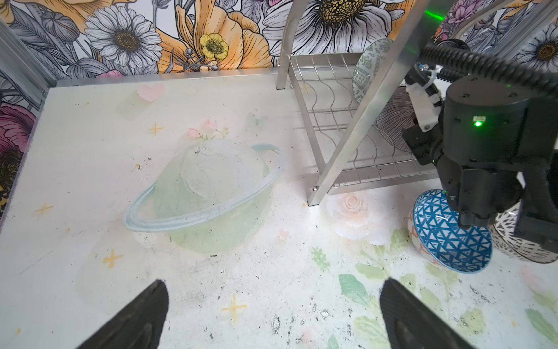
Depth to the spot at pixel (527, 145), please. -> The distance from the camera to the spot at pixel (527, 145) is 0.170 m.
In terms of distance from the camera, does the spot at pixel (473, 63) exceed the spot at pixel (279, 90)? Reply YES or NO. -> NO
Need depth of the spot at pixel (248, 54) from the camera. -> The distance between the lens and the spot at pixel (248, 54) is 0.509 m.
